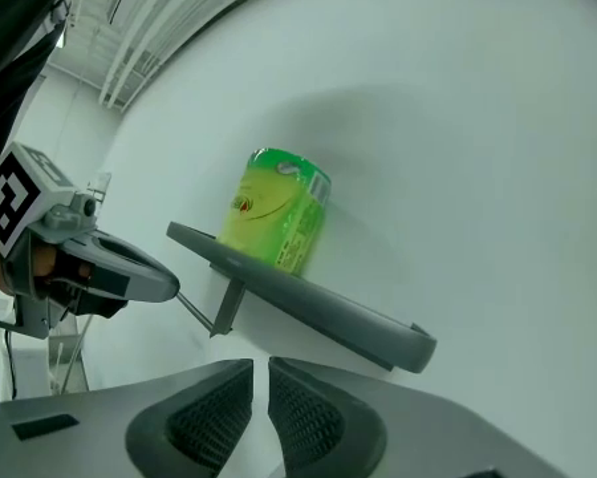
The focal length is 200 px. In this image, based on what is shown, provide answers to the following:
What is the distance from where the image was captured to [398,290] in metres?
0.183

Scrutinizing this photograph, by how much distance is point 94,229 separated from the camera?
5.82 inches

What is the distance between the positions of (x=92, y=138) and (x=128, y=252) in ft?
13.735

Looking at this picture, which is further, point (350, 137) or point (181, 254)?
point (181, 254)

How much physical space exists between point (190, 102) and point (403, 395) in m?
0.875

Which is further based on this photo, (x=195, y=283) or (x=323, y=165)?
(x=195, y=283)

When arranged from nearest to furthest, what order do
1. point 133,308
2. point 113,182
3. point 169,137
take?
1. point 133,308
2. point 169,137
3. point 113,182

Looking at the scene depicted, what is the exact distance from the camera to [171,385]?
2.21 inches

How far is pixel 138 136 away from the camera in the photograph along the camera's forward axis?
0.958 metres

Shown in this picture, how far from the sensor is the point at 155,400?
1.77 inches

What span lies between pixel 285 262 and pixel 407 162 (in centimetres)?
17.3

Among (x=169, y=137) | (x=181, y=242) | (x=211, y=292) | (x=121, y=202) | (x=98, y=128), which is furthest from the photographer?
(x=98, y=128)

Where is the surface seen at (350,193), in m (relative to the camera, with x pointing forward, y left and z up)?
(0.232, -0.061, 0.053)

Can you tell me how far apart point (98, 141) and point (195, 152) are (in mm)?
3883

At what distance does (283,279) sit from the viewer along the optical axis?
5.08 inches

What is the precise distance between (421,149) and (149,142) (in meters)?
1.041

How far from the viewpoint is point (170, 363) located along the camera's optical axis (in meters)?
0.291

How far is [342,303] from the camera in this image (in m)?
0.111

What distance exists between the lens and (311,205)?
0.188 m

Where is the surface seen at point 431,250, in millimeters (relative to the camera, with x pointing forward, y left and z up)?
(180, -127, -9)

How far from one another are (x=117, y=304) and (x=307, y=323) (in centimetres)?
20.7

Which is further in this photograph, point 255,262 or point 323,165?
point 323,165

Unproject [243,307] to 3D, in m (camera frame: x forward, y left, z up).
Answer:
(0.252, 0.073, -0.093)
